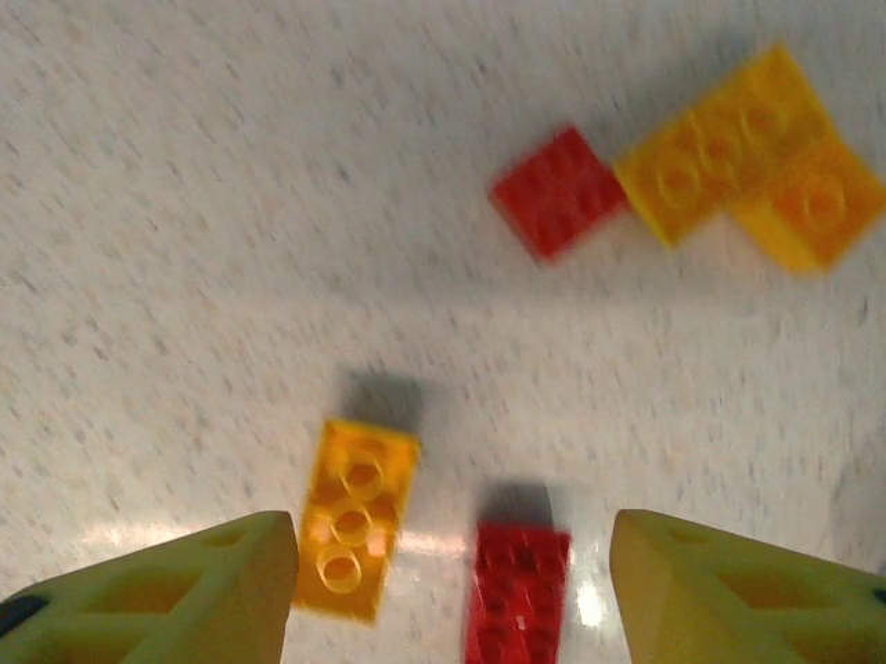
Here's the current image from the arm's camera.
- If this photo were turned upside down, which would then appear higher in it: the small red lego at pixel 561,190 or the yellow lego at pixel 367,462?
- The yellow lego.
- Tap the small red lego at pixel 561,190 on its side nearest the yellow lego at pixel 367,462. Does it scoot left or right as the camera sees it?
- Right.
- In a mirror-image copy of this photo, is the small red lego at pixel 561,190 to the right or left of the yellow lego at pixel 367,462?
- Left.
